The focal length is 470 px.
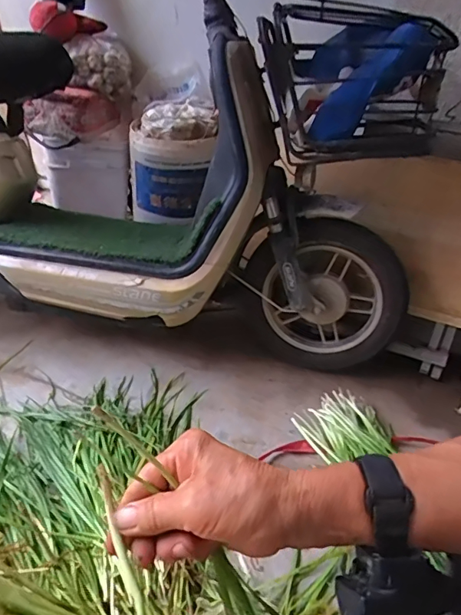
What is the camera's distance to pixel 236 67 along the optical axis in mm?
820

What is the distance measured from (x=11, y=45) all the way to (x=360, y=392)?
1.03 m

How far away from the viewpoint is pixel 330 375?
1.12m

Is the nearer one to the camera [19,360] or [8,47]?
[8,47]

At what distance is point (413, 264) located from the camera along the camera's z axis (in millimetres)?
1071

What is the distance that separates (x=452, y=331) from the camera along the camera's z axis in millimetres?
1093

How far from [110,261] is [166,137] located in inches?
15.16

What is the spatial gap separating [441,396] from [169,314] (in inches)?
25.82

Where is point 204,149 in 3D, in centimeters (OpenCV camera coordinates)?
(-6.4, -38.4, 114.1)

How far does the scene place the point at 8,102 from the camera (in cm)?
100.3

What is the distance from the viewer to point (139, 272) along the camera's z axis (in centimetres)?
97.1

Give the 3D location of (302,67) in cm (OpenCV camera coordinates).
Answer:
(15.4, -51.4, 101.2)

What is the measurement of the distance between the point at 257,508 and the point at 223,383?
31.93 inches

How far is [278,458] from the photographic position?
3.059ft

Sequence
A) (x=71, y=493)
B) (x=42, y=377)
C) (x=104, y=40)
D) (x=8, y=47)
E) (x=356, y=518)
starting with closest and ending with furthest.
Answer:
(x=356, y=518), (x=71, y=493), (x=8, y=47), (x=42, y=377), (x=104, y=40)

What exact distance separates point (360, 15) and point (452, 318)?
2.120 ft

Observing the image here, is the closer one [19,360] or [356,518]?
[356,518]

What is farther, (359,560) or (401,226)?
(401,226)

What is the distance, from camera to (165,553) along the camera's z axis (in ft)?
1.01

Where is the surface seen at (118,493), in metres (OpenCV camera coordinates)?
(-0.197, 0.326, 0.816)

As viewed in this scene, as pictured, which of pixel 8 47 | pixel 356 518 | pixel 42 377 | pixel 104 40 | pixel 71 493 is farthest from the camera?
pixel 104 40

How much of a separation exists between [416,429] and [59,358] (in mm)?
830

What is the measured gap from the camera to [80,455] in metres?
0.90
